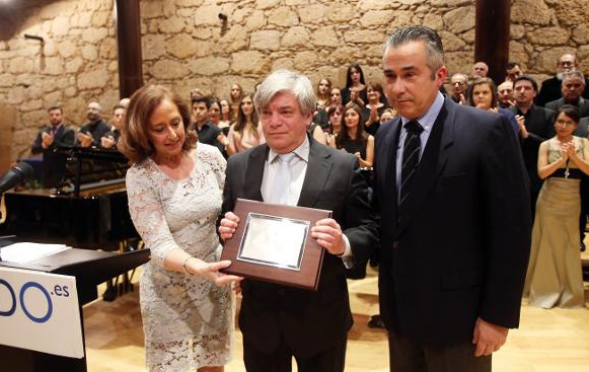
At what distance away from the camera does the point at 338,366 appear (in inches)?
67.1

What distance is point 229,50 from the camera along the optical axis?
8649 millimetres

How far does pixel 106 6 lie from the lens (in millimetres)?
9504

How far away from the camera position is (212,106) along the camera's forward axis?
6.36 meters

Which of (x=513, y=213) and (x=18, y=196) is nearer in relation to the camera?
(x=513, y=213)

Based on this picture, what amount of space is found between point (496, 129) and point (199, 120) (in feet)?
14.2

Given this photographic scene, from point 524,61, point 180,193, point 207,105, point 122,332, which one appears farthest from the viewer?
point 524,61

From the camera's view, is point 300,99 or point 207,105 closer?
point 300,99

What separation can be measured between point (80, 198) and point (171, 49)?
20.0 ft

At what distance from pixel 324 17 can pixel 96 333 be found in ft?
19.2

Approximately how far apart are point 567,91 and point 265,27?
4.96 meters

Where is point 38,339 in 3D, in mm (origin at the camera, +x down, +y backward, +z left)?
(418, -1393, 701)

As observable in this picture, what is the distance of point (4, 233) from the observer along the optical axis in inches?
154

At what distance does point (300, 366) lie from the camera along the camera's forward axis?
66.6 inches

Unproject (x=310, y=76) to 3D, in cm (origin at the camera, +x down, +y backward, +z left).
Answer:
(-172, -802, -26)

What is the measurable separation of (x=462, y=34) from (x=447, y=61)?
1.29 ft

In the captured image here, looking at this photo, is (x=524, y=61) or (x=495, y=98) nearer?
(x=495, y=98)

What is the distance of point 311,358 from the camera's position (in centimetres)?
168

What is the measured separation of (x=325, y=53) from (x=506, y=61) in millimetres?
2847

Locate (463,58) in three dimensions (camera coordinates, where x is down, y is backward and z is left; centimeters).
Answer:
(-176, -702, -233)

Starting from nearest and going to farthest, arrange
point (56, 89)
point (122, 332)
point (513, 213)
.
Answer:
point (513, 213) < point (122, 332) < point (56, 89)

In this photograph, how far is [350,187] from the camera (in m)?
1.63

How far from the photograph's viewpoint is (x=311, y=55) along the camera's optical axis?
8.00m
